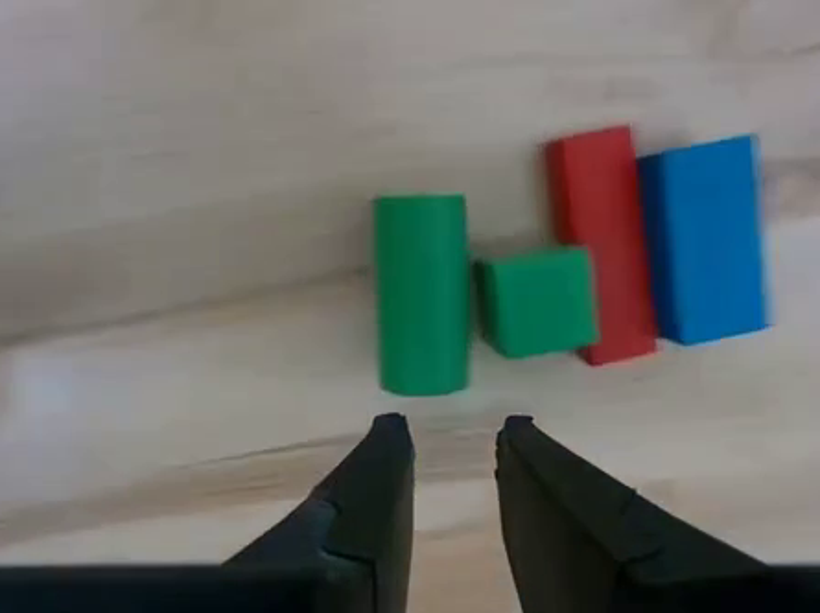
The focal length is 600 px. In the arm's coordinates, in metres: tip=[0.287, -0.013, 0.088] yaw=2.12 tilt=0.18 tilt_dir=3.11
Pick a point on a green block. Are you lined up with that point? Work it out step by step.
Green block: pixel (421, 293)
Where the gripper would land: (412, 355)
Offset right in the image: about 0.003 m
Offset up in the image: about 0.018 m
Image right, in the arm's axes = (cos(yaw), sin(yaw)) = (cos(2.12), sin(2.12)) = (-0.522, 0.853)
Image up, in the arm's axes = (-sin(yaw), cos(yaw)) = (-0.853, -0.522)
Move = offset right * image right + offset up * image up = 0.003 * (-0.522, 0.853) + 0.018 * (-0.853, -0.522) = (-0.017, -0.007) m
New position = tip + move = (0.287, -0.013) + (-0.017, -0.007) = (0.270, -0.020) m
Length of the move = sqrt((-0.017)^2 + (-0.007)^2) = 0.018 m
Lined up (within 0.02 m)? 0.018 < 0.02, so yes
